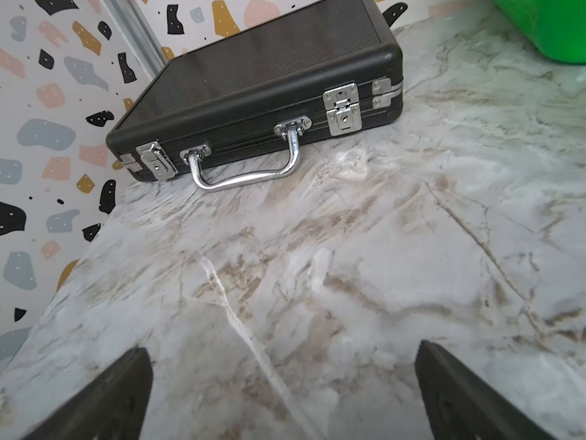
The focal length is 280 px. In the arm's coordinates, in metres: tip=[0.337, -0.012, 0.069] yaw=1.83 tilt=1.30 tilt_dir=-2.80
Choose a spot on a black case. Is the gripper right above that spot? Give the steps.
Black case: at (257, 79)
Spot straight below the gripper: (321, 404)
Offset right in the picture ≈ -0.024 m
Offset up in the picture ≈ 0.223 m
Picture right, in the arm's axes = (cos(yaw), sin(yaw)) = (cos(1.83), sin(1.83)) = (-0.256, 0.967)
Picture up, in the arm's axes = (-sin(yaw), cos(yaw)) = (-0.967, -0.256)
Move = offset right × picture right + offset up × picture up = -0.024 × (-0.256, 0.967) + 0.223 × (-0.967, -0.256) = (-0.209, -0.080) m
New position = tip + move = (0.337, -0.012) + (-0.209, -0.080) = (0.128, -0.092) m
Distance to move = √((-0.209)² + (-0.080)²) = 0.224 m
Lined up (within 0.02 m)? 0.224 ≥ 0.02, so no
